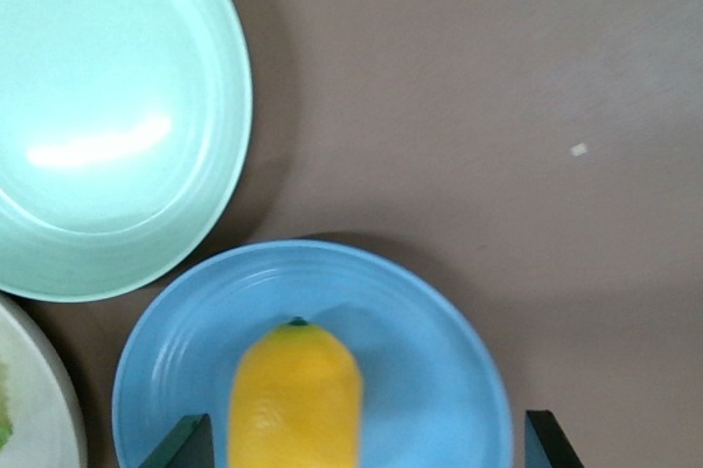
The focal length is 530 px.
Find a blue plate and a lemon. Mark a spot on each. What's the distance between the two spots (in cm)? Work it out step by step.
Blue plate: at (428, 351), depth ≈ 26.1 cm
Lemon: at (296, 416), depth ≈ 21.9 cm
Offset across the image ≈ 6.0 cm
Depth offset = 26.1 - 21.9 = 4.2 cm
Total distance = √(offset across the image² + depth offset²) = √(6.0² + 4.2²) = 7.3 cm
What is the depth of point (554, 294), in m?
0.26
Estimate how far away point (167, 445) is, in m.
0.13
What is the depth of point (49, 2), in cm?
24.8
